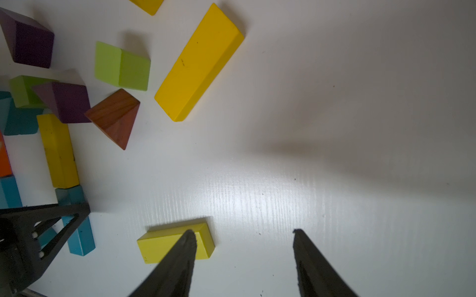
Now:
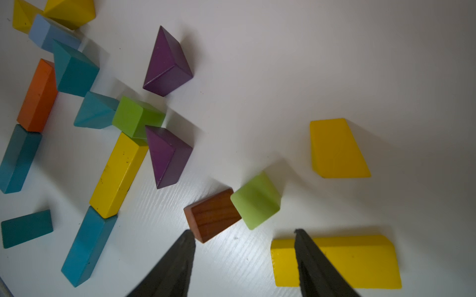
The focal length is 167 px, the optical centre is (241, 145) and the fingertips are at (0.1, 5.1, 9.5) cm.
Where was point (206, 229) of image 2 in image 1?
[103, 120]
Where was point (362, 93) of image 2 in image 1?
out of view
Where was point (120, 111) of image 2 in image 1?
[13, 93]
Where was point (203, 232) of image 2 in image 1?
[101, 123]
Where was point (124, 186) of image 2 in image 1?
[65, 154]
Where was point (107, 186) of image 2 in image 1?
[54, 163]
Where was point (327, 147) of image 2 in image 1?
out of view
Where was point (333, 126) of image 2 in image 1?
out of view
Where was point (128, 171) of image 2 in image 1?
[57, 139]
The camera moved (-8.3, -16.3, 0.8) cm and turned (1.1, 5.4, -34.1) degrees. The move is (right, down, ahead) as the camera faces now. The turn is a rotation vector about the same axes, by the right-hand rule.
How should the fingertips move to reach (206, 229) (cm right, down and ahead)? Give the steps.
Match in image 1: (103, 120)
Lens distortion: small
Without the rotation = (103, 120) rotated by (-1.1, -5.4, 34.1) degrees = (117, 38)
Disparity in y = 38 − 229 = -191 px
Pixels from centre = 38 − 145 = -107 px
Depth = (focal length × move down − pixels from centre × move ahead) ÷ disparity = (167 × (-16.3) − (-107) × 0.8) ÷ (-191) = (-2722.1 − (-85.6)) ÷ (-191) = -2636.5 ÷ (-191) = 13.8 cm
Right of the camera ≈ -2.9 cm
Down from the camera ≈ 6.5 cm
Offset = (right, down, depth) − fingertips = (-2.9, 6.5, 13.8) − (0.1, 5.1, 9.5) = (-3.0, 1.4, 4.3) cm
Would the fingertips close on that exact spot? no
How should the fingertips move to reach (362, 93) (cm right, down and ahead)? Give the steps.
Match in image 1: out of view, so can't triangulate
Depth ≈ 14.0 cm
Right of the camera ≈ 10.1 cm
Down from the camera ≈ -4.1 cm
Offset = (right, down, depth) − fingertips = (10.1, -4.1, 14.0) − (0.1, 5.1, 9.5) = (10.0, -9.2, 4.5) cm
Would the fingertips close on that exact spot? no
